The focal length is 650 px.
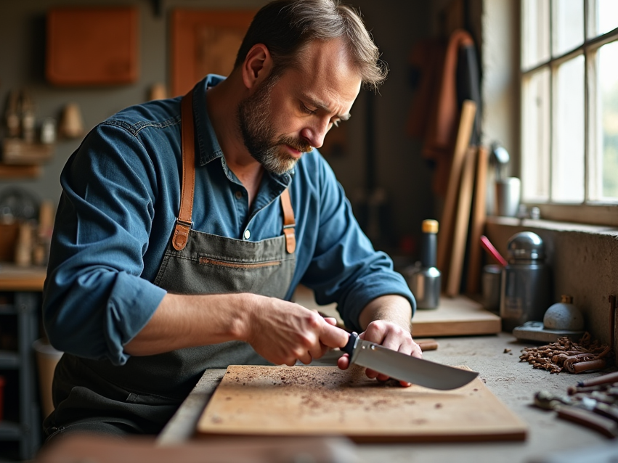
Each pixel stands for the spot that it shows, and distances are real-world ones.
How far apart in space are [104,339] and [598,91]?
1.74m

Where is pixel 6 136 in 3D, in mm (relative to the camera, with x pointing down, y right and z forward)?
(-600, -1910, 4095)

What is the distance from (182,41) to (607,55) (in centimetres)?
271

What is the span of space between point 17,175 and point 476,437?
12.3 ft

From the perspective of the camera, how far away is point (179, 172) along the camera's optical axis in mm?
1663

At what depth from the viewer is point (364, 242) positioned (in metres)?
2.05

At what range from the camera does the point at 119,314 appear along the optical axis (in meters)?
1.24

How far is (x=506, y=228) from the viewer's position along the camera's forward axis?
96.4 inches

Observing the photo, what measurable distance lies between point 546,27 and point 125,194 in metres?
1.91

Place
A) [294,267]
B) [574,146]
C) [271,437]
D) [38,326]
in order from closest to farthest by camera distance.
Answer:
1. [271,437]
2. [294,267]
3. [574,146]
4. [38,326]

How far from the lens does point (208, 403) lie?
1.21 metres

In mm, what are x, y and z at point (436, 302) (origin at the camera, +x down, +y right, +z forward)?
(244, 439, 2244)

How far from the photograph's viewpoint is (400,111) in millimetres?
4102

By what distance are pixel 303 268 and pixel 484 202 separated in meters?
1.06

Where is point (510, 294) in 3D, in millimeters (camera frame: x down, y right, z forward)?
(197, 626, 2012)

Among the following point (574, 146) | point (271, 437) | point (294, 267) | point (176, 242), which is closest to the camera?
point (271, 437)

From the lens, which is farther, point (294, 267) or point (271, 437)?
point (294, 267)

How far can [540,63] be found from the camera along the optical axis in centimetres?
256

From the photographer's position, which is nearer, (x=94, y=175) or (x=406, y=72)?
(x=94, y=175)

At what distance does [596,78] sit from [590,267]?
28.1 inches

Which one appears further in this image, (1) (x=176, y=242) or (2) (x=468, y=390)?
(1) (x=176, y=242)

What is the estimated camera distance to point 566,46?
92.9 inches

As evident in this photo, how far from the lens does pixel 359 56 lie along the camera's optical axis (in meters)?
1.67
